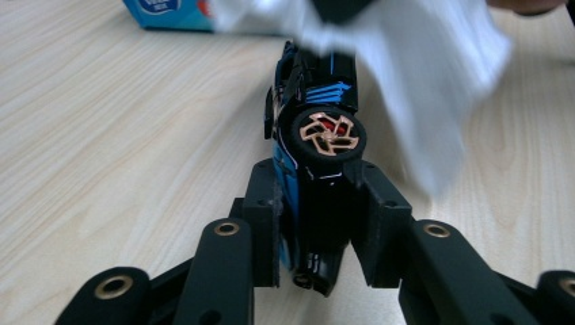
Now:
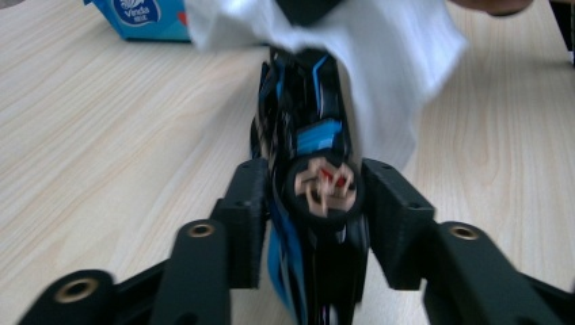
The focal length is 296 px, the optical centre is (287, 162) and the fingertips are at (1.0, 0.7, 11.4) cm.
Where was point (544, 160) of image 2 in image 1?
[561, 149]
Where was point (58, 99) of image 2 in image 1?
[80, 81]
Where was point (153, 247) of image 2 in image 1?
[174, 220]
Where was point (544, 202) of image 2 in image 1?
[562, 188]
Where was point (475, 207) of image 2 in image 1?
[492, 191]
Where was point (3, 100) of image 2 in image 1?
[27, 82]
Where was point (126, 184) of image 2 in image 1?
[146, 161]
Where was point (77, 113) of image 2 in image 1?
[99, 94]
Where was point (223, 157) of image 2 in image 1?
[241, 138]
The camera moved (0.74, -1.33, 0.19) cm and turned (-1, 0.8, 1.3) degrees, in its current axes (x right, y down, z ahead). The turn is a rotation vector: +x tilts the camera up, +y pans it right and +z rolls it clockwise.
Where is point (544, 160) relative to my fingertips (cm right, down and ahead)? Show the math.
Match in image 1: (561, 149)
Lens distortion: small
Without the rotation = (561, 149) rotated by (1, -0.8, -1.3) degrees = (553, 138)
Parallax in y = 138 - 160 = -22 px
Pixels from centre = 138 - 162 = -24 px
Depth = (focal length · move down - pixels from centre · move ahead) / parallax = (296 · (-1.33) - (-24) · 0.19) / (-22) = (-393.68 - (-4.56)) / (-22) = -389.12 / (-22) = 17.7 cm
Right of the camera ≈ 15.6 cm
Down from the camera ≈ -0.1 cm
Offset = (right, down, depth) - fingertips = (15.6, -0.1, 17.7) - (1.0, 0.7, 11.4) = (14.6, -0.8, 6.3) cm
Would the fingertips close on that exact spot? no
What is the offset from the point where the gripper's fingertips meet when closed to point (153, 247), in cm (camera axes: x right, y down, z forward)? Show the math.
Match in image 1: (174, 220)
Lens distortion: small
Without the rotation = (174, 220) rotated by (1, -0.8, -1.3) degrees = (171, 218)
Parallax in y = 218 - 247 = -29 px
Pixels from centre = 218 - 162 = 56 px
Depth = (focal length · move down - pixels from centre · move ahead) / parallax = (296 · (-1.33) - 56 · 0.19) / (-29) = (-393.68 - 10.64) / (-29) = -404.32 / (-29) = 13.9 cm
Right of the camera = (x - centre x) · depth / focal length = (153 - 287) · 13.9 / 296 = -6.3 cm
Down from the camera = (y - centre y) · depth / focal length = (247 - 162) · 13.9 / 296 = 4.0 cm
Offset = (right, down, depth) - fingertips = (-6.3, 4.0, 13.9) - (1.0, 0.7, 11.4) = (-7.3, 3.3, 2.5) cm
Would the fingertips close on that exact spot? no
